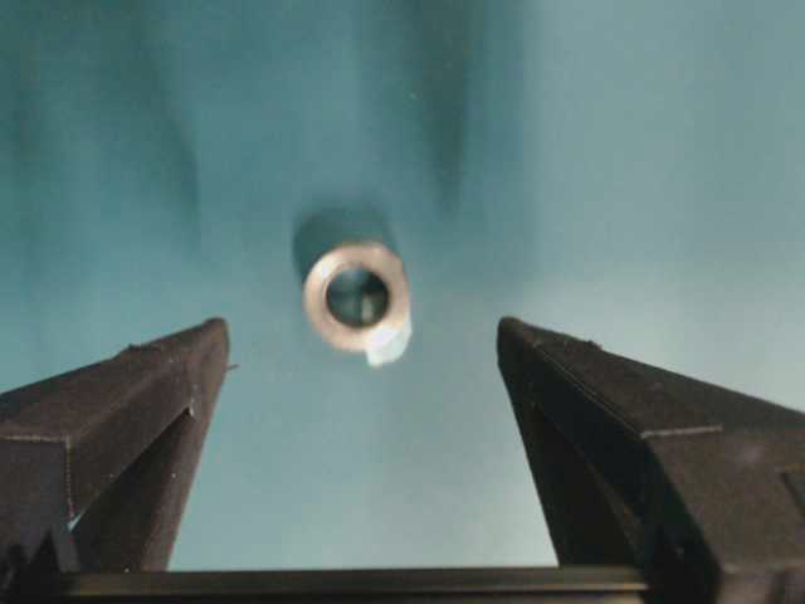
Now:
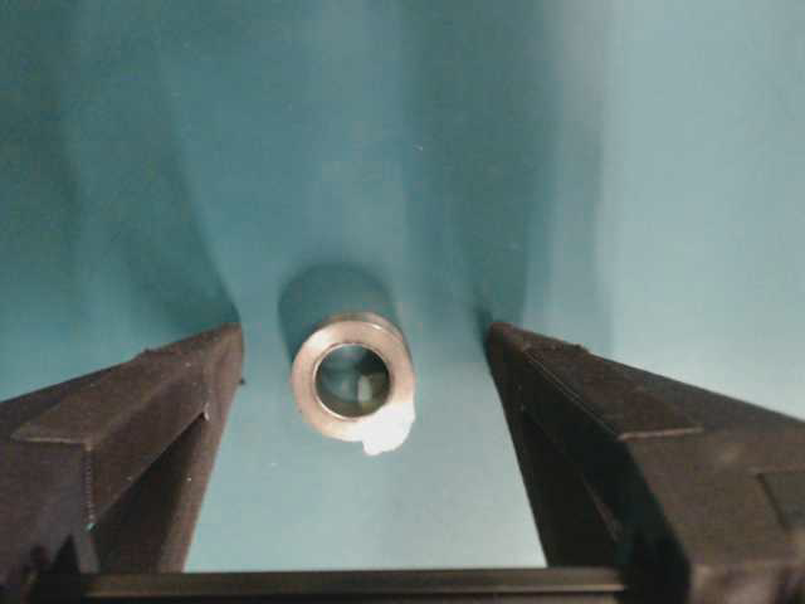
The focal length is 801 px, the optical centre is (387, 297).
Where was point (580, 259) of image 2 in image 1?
[555, 193]
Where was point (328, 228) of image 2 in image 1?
[336, 165]
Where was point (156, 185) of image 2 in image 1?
[186, 127]
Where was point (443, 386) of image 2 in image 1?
[435, 305]
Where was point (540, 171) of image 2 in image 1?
[520, 116]
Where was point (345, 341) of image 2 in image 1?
[350, 263]
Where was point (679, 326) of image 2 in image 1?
[641, 252]
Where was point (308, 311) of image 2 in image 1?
[318, 238]
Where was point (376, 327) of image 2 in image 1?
[377, 253]
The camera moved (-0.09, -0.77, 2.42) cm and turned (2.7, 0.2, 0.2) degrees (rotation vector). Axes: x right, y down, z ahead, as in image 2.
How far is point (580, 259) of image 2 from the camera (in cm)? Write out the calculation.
Match in image 1: (555, 193)
Lens distortion: small
With the camera's turn undone = (555, 193) rotated by (-2.7, -0.2, -0.2) degrees = (551, 231)
Parallax in x = 551 - 580 = -29 px
Pixels from centre = 551 - 387 = 164 px
Depth = (focal length · move right - pixels from centre · move ahead) / parallax = (801 · (-0.09) - 164 · 2.42) / (-29) = (-72.09 - 396.88) / (-29) = -468.97 / (-29) = 16.2 cm
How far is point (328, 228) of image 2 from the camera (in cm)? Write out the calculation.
Match in image 1: (336, 165)
Lens distortion: small
With the camera's turn undone = (336, 165) rotated by (-2.7, -0.2, -0.2) degrees = (333, 204)
Parallax in y = 204 - 228 = -24 px
Pixels from centre = 204 - 297 = -93 px
Depth = (focal length · move down - pixels from centre · move ahead) / parallax = (801 · (-0.77) - (-93) · 2.42) / (-24) = (-616.77 - (-225.06)) / (-24) = -391.71 / (-24) = 16.3 cm
